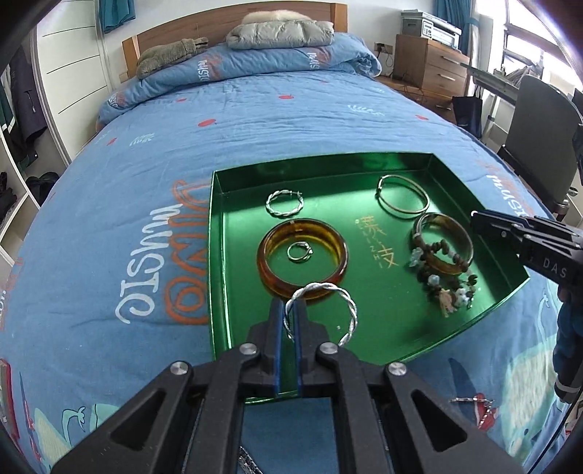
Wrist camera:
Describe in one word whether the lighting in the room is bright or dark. Bright
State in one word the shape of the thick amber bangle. Round
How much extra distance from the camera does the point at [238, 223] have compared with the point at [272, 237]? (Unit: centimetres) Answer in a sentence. The additional distance from the camera to the point at [238, 223], beyond the point at [272, 237], is 3.1 cm.
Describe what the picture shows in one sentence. A green tray holding several bracelets and bangles sits on a bed with a blue patterned cover, with dark gripper parts in the foreground and bedroom furniture behind.
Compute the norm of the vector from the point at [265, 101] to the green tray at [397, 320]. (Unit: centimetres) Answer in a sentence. A string stretched from the point at [265, 101] to the green tray at [397, 320] would measure 58.9 cm.
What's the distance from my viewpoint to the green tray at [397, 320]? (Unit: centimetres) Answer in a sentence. The green tray at [397, 320] lies at roughly 15.3 cm from the camera.
